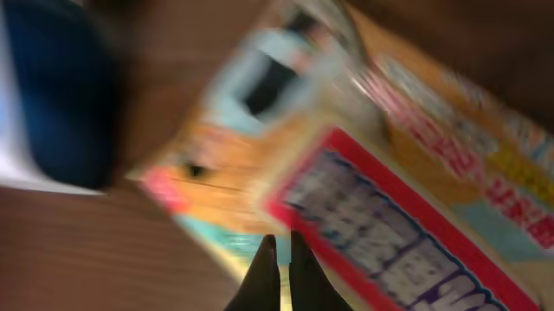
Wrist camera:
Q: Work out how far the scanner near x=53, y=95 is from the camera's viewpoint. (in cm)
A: roughly 14.9 cm
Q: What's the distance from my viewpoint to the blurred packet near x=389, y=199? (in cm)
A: roughly 11.8 cm
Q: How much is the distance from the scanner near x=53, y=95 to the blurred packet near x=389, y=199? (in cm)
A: roughly 17.7 cm
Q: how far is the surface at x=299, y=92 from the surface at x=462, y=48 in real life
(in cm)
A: roughly 8.0 cm
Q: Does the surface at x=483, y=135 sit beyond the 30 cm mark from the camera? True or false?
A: false
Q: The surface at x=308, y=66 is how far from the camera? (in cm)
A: roughly 14.5 cm
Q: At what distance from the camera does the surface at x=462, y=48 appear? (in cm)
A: roughly 13.3 cm
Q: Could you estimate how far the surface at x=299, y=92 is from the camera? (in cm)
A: roughly 14.4 cm
